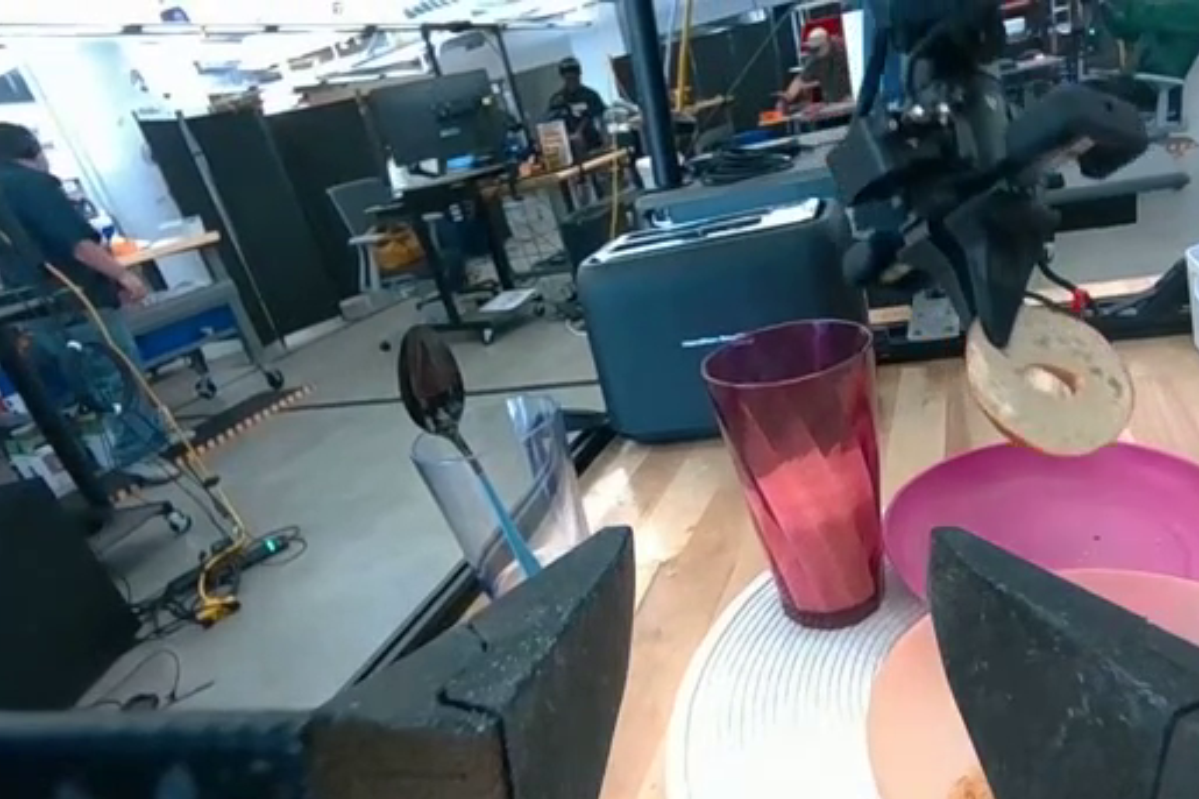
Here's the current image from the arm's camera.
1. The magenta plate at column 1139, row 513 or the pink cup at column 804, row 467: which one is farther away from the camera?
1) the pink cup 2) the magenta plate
2)
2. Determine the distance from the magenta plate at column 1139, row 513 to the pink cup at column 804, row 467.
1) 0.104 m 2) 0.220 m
2)
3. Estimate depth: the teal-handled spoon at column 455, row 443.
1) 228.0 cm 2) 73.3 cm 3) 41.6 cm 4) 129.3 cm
3)
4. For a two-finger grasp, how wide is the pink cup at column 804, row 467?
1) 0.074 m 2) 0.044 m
1)
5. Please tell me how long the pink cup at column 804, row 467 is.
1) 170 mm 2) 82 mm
1)
